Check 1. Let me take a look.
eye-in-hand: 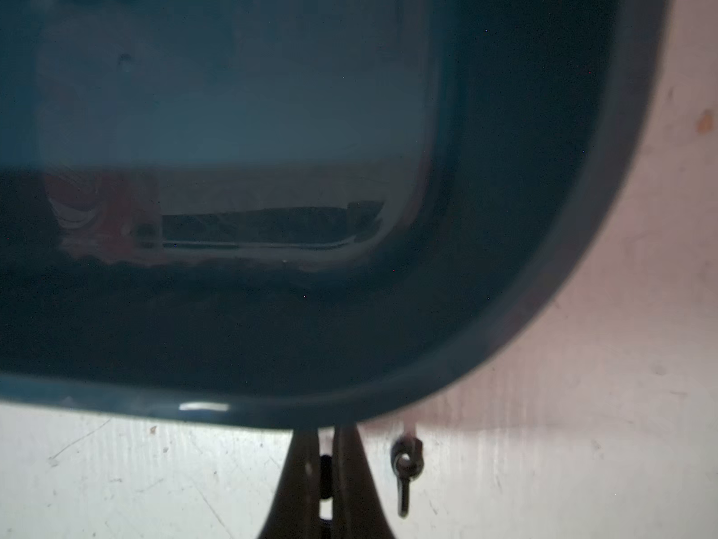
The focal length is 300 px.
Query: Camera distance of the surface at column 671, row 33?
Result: 98 millimeters
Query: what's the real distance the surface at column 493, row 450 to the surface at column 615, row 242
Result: 78 millimeters
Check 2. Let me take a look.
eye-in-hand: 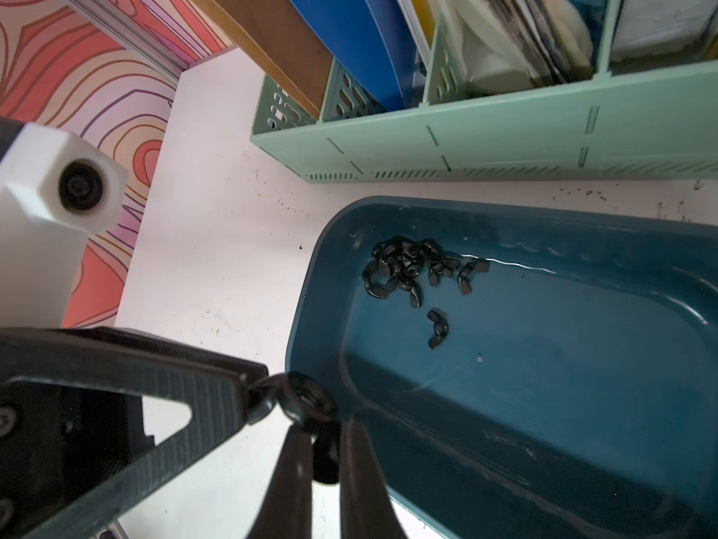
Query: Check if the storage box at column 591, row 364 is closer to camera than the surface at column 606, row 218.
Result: no
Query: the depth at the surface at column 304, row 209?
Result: 340 millimeters
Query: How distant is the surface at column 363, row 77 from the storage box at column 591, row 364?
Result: 243 millimeters
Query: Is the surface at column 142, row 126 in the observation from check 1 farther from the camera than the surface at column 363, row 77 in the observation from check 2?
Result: no
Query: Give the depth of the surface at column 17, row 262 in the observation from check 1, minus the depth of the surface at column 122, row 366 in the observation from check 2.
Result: 29 millimeters
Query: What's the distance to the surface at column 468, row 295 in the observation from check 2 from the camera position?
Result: 238 millimeters
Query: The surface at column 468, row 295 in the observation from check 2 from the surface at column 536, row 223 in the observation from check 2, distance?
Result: 76 millimeters
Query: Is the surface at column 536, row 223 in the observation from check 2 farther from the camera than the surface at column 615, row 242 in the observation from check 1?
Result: yes
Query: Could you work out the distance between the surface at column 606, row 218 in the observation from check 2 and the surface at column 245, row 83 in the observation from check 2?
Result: 479 millimeters
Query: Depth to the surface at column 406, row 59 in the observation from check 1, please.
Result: 99 millimeters
